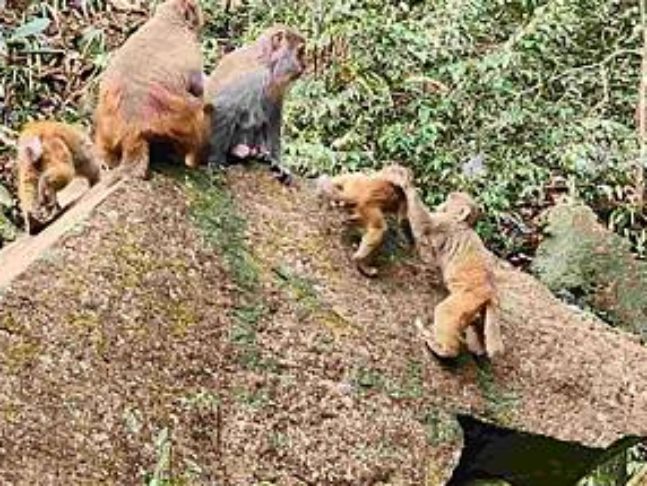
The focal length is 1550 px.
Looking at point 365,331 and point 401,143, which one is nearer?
point 365,331

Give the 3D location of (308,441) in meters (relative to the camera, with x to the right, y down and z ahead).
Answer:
(-0.05, 0.70, 5.43)

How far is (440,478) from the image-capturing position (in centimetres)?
547

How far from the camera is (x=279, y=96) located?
6.63m

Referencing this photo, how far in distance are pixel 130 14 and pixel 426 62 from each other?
2419mm

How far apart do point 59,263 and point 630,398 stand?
2.25 meters

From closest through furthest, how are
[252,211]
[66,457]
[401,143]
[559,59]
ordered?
[66,457] < [252,211] < [401,143] < [559,59]

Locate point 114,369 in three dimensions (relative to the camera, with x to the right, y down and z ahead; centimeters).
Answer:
(-70, 43, 521)

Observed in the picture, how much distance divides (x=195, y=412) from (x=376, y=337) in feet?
2.58

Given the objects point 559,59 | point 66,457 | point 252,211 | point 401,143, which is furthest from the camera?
point 559,59

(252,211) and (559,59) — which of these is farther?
(559,59)

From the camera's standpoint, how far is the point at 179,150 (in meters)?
5.78

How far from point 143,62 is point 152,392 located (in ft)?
4.55

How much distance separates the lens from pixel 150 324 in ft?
17.5

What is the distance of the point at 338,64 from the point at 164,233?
4.95m

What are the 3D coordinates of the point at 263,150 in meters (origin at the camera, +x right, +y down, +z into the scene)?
(-0.25, -0.38, 6.45)

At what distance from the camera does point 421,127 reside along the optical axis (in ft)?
33.7

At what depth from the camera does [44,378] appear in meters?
5.08

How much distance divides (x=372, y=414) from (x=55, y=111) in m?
5.52

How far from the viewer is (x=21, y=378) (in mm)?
5046

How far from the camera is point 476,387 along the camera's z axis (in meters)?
5.73

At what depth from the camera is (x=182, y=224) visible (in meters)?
5.64

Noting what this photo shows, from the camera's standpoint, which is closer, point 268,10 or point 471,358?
point 471,358
